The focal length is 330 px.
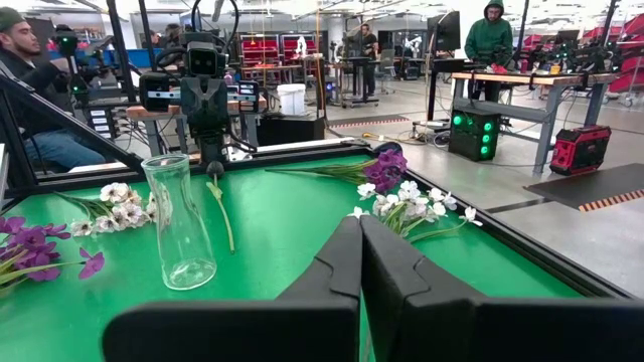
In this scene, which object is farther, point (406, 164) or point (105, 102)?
point (105, 102)

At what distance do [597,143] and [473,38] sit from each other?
1573 millimetres

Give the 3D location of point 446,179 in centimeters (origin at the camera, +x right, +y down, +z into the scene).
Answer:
(112.7, 0.0, 294.0)

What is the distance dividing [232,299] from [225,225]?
0.570 feet

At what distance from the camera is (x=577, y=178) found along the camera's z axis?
2822 mm

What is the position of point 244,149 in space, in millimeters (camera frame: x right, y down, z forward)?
(-190, -74, 801)

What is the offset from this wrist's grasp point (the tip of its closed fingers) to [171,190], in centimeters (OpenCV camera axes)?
(-16.1, -0.7, 21.7)

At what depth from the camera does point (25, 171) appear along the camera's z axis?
2.129ft

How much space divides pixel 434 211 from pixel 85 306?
449 mm

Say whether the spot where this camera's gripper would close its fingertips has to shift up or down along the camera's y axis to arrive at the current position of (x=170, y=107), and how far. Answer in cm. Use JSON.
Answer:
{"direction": "up", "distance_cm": 15.2}

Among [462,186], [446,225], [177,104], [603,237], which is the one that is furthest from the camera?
[462,186]

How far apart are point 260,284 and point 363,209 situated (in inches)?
9.07

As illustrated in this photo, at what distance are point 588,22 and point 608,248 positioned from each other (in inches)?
125.74

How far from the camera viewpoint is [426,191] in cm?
58.2

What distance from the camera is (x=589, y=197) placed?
8.151ft

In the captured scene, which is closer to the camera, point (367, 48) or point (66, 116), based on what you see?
point (66, 116)

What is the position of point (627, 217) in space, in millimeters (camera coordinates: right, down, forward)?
(2064, 259, 2178)

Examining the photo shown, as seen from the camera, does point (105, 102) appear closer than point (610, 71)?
Yes

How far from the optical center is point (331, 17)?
5159 millimetres

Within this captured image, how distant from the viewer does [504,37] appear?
334.4cm

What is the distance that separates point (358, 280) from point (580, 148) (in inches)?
142.34

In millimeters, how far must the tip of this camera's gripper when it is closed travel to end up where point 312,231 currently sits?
367

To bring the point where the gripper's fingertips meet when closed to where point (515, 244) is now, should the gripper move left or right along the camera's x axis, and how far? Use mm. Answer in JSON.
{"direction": "right", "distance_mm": 235}

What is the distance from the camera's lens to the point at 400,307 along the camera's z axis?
0.063m

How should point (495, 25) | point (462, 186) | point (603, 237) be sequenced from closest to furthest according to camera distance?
point (603, 237) → point (462, 186) → point (495, 25)

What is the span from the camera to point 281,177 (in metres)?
0.683

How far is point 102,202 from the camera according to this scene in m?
0.537
